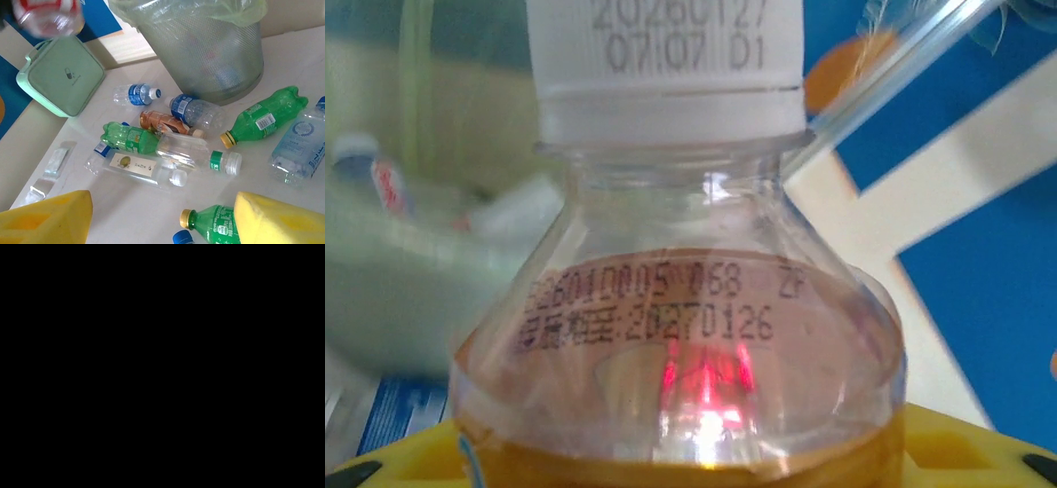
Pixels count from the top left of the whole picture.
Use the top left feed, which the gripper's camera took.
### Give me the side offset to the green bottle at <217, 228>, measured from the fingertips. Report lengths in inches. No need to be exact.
Right by 3 in.

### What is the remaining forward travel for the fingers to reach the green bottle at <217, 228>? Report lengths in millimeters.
131 mm.

